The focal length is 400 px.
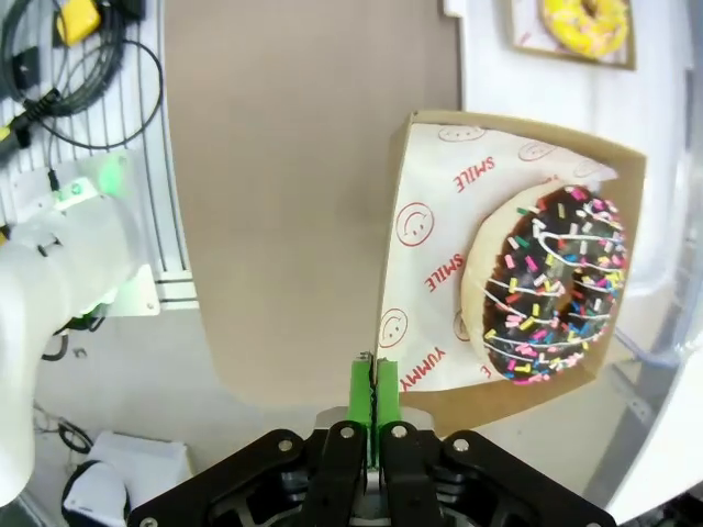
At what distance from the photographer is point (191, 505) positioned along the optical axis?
0.073m

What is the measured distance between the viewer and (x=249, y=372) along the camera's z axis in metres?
0.420

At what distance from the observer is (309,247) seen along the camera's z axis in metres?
0.367

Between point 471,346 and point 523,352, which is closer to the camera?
point 523,352

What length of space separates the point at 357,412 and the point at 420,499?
41mm

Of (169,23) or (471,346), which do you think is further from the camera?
(169,23)

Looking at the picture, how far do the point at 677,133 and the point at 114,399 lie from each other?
2034 millimetres

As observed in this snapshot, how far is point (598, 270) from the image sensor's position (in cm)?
14.1

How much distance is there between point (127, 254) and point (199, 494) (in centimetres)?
48.3

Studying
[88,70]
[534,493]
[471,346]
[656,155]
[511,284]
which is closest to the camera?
[534,493]

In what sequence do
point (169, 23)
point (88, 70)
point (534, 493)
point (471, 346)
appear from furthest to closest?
point (88, 70) > point (169, 23) > point (471, 346) > point (534, 493)

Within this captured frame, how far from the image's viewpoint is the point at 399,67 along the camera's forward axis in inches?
12.10

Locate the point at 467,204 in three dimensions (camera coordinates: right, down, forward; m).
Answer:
(0.043, -0.026, 0.145)

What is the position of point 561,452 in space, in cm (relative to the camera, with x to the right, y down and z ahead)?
(110.0, 94.3, 173.8)

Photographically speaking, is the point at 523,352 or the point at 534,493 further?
the point at 523,352

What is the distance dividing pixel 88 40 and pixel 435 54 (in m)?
0.445

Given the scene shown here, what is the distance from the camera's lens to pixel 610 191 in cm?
16.0

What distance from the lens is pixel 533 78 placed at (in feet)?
1.008

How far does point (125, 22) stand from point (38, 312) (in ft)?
1.204

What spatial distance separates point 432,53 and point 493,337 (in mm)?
267

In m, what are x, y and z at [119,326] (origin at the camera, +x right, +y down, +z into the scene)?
(-0.934, 0.213, 1.396)

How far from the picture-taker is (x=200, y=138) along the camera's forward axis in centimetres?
32.3

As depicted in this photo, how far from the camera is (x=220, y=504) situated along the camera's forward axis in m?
0.077
